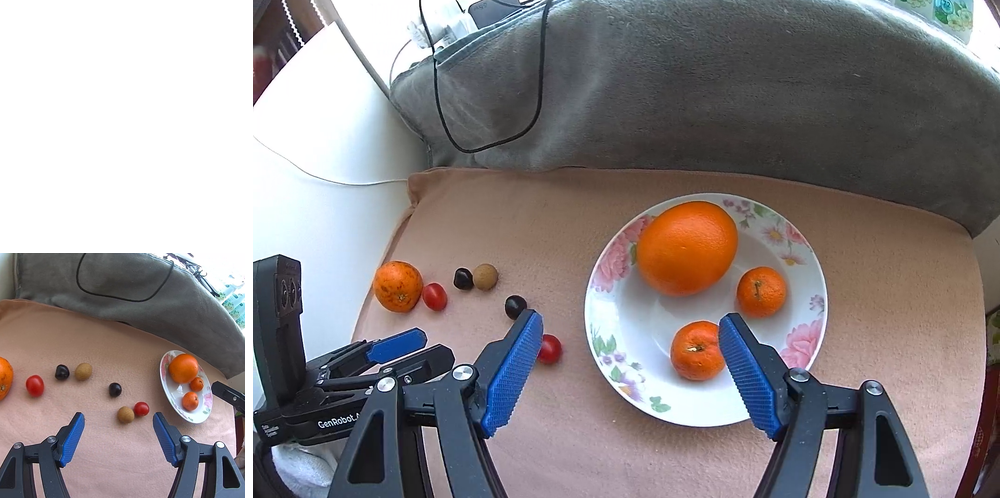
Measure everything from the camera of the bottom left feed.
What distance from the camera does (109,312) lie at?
0.258 m

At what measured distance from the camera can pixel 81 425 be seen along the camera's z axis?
10.2 centimetres

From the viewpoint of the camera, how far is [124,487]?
0.457 ft

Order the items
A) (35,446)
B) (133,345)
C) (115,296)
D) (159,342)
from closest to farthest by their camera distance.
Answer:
(35,446)
(115,296)
(133,345)
(159,342)

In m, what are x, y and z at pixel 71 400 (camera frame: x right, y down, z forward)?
(-0.080, 0.038, 0.183)

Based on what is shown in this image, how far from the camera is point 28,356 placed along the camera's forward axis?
0.182 metres

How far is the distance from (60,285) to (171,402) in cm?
33.8

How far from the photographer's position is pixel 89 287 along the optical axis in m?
0.205

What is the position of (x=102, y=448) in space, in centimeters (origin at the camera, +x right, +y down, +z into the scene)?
(-2.9, 10.9, 16.3)

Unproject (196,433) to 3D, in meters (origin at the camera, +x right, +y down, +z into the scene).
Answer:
(0.177, 0.134, 0.236)

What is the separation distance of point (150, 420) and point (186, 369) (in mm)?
124

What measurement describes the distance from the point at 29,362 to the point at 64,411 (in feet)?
0.363

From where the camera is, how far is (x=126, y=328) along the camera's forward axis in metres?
0.296

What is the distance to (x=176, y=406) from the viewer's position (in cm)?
21.8

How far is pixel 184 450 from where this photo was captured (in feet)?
0.209

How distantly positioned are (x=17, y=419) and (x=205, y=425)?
0.405 m

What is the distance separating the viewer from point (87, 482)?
0.421ft

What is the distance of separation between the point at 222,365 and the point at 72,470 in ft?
1.756

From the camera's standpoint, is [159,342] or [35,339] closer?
[35,339]

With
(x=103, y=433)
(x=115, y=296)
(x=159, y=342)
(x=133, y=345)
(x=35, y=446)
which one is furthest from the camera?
(x=159, y=342)

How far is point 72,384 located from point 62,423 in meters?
0.066

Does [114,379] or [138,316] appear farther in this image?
[138,316]

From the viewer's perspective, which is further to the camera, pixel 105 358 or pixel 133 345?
pixel 133 345
